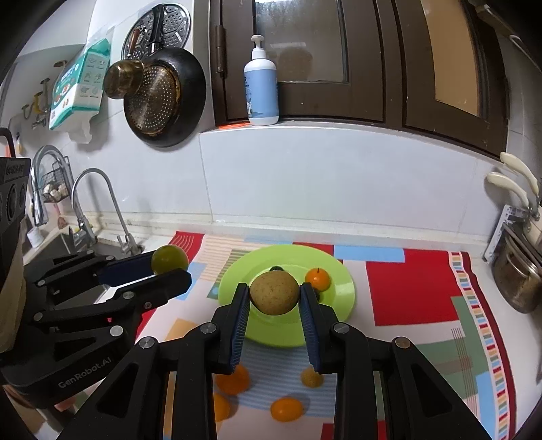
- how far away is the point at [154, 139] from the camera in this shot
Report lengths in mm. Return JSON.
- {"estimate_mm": 357}
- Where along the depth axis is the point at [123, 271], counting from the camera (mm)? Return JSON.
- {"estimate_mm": 119}
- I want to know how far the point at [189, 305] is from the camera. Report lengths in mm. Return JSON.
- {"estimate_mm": 320}
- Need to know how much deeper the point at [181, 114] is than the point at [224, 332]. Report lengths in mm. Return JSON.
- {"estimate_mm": 237}
